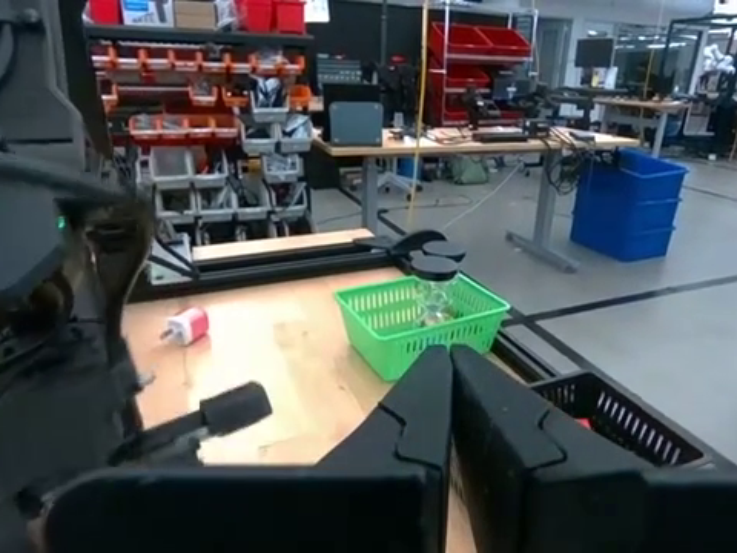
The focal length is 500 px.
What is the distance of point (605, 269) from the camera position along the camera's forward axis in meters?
2.928

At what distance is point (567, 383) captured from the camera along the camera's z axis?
1.274ft

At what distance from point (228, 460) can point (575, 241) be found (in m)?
3.369

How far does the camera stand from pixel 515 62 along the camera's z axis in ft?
14.839

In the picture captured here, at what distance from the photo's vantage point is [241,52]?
2.043 meters

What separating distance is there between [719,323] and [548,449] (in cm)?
281.0

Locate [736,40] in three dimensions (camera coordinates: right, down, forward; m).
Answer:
(3.745, -2.404, 4.794)

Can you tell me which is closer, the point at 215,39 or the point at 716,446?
the point at 716,446

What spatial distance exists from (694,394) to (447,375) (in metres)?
2.153

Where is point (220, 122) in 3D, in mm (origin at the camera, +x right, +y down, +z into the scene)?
(-625, -654, 2139)

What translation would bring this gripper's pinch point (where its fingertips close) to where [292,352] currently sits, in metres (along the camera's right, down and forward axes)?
(-0.096, 0.061, 0.420)

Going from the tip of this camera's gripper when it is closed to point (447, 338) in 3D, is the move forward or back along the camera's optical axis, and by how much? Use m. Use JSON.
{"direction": "forward", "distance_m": 0.373}

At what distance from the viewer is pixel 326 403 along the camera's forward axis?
1.474ft

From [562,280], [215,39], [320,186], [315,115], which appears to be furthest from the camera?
[320,186]

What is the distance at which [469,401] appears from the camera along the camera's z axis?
82 mm

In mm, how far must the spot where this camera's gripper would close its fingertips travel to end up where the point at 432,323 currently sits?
410

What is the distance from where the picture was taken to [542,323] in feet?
7.595

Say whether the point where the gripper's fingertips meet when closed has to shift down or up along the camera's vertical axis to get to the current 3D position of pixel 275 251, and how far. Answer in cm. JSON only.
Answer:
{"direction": "up", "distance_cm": 5.7}

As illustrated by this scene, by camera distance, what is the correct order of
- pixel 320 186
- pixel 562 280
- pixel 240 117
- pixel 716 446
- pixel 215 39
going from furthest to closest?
pixel 320 186
pixel 562 280
pixel 240 117
pixel 215 39
pixel 716 446

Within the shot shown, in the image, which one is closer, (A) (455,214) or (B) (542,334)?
(B) (542,334)

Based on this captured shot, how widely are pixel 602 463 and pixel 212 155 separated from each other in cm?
230.4

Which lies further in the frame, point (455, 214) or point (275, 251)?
point (455, 214)

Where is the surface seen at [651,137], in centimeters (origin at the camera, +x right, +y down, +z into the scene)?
(325.7, -159.9, 548.8)

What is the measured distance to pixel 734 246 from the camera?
3.279m

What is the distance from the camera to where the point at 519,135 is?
2.664 metres

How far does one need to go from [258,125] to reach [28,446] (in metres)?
2.097

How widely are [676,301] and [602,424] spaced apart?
2.572 meters
